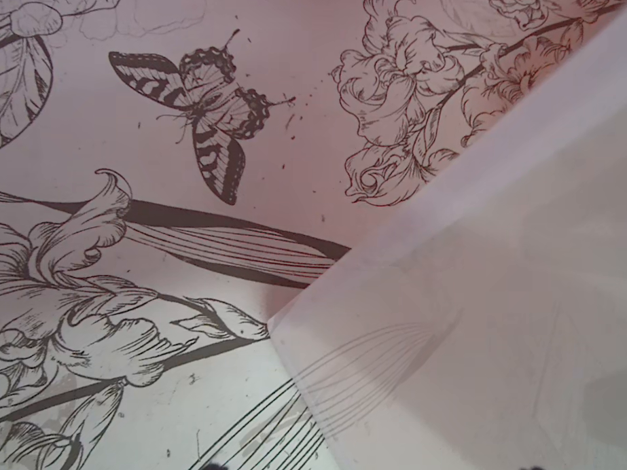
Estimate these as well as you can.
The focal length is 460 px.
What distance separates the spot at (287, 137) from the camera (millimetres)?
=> 257 mm
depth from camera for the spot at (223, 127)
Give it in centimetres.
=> 25.5 cm
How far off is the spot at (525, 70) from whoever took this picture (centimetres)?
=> 28.1 cm
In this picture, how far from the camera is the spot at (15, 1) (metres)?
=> 0.259 m
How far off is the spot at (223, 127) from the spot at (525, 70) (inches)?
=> 7.6 in
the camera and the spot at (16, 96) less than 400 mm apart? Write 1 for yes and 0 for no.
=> 1
